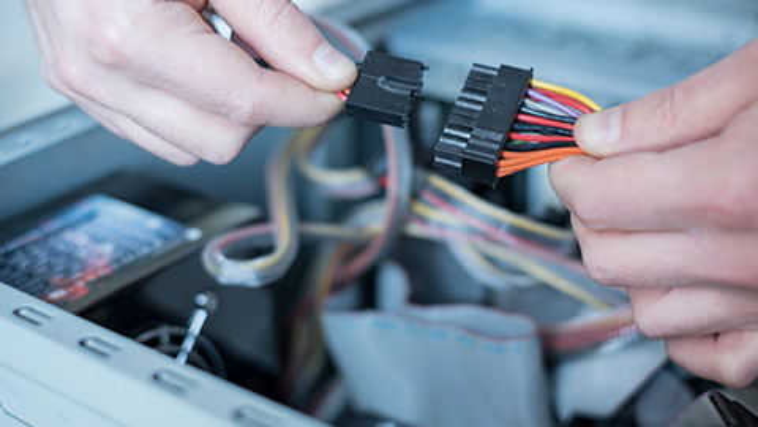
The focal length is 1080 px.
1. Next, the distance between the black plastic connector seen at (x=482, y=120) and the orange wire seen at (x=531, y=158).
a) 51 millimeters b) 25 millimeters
b) 25 millimeters
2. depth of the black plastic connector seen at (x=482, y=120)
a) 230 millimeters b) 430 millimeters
b) 430 millimeters
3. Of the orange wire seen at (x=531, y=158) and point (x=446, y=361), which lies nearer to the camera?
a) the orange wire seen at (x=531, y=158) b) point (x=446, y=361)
a) the orange wire seen at (x=531, y=158)
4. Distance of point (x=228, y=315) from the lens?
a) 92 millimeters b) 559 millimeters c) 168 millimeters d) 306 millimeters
b) 559 millimeters
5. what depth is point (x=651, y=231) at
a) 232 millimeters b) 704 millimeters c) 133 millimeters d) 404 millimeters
d) 404 millimeters
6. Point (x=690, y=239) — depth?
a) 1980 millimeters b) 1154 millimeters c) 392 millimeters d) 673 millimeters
c) 392 millimeters
